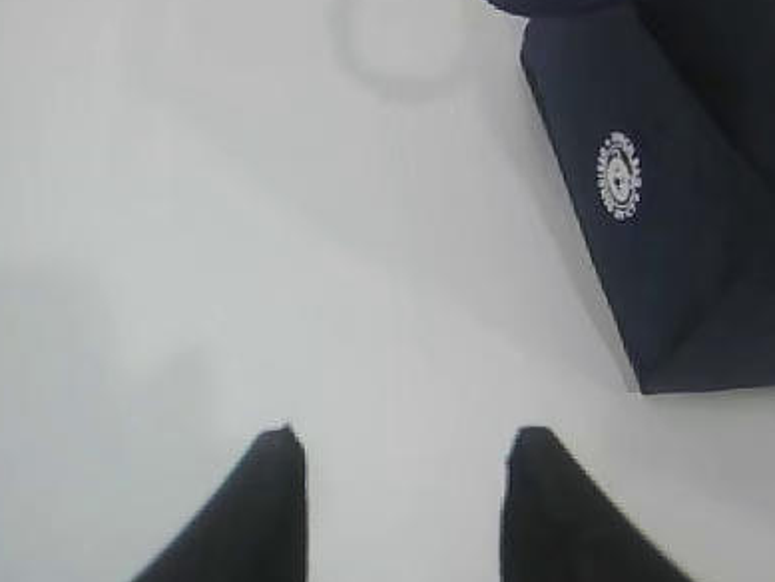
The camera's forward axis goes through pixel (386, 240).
[request] Could you estimate how far the small white round logo is from the gripper's fingertips in each direction? Please give signed x, y, z in meters, where the axes are x right, y down, z forward.
[reply] (0.084, -0.066, 0.249)
